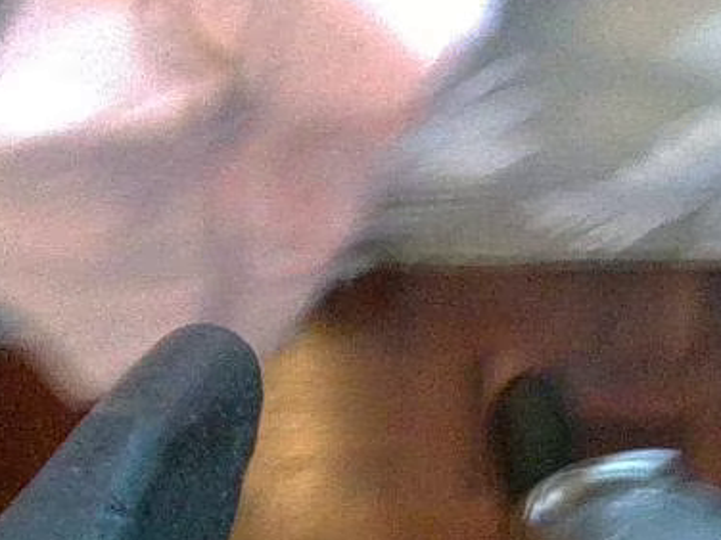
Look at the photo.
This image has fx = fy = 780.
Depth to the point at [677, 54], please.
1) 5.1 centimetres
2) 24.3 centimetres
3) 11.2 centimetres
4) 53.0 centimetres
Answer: 2)
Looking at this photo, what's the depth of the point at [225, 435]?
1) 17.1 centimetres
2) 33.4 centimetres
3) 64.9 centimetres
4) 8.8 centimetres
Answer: 4)
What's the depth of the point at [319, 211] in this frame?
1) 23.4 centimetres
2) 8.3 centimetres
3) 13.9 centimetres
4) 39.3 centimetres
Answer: 1)
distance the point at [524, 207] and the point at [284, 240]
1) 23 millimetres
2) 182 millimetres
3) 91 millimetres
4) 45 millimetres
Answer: 3)
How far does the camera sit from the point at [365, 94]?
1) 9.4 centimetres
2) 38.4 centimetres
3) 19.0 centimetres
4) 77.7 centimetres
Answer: 3)
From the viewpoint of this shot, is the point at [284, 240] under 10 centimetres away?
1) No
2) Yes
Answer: 1)
